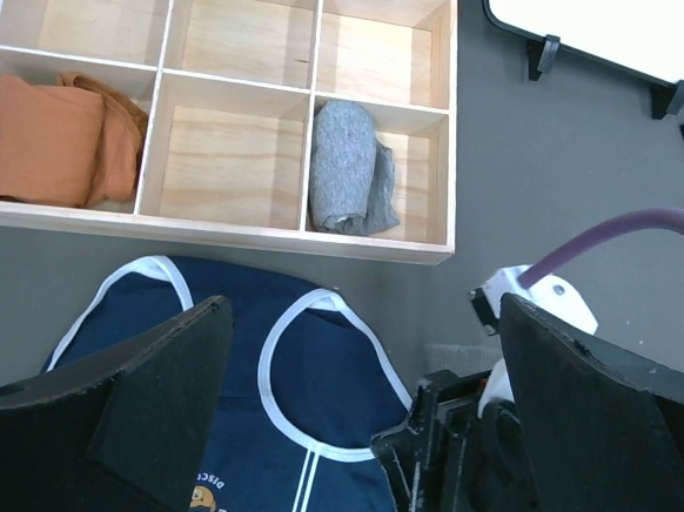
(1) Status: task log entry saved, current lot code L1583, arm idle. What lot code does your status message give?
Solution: The lot code is L1583.
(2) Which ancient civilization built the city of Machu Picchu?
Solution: Machu Picchu was built by the Inca civilization.
(3) Using depth, how far is the grey roll at [346, 168] from the tray at [215, 227] (inches)? Format: JSON
Solution: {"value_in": 4.0}
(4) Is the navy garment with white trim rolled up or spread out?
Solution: The navy garment is spread out on the surface.
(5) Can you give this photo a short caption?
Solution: A robot's gripper reaches over a navy garment beside a divided wooden box holding cloth items.
(6) In this picture, how far from the camera is the tray at [215, 227] (inches)? Format: JSON
Solution: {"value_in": 12.4}
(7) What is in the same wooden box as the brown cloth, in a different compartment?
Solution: A rolled grey cloth
(8) What is the depth value of the grey roll at [346, 168] (inches)? Format: JSON
Solution: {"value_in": 13.3}
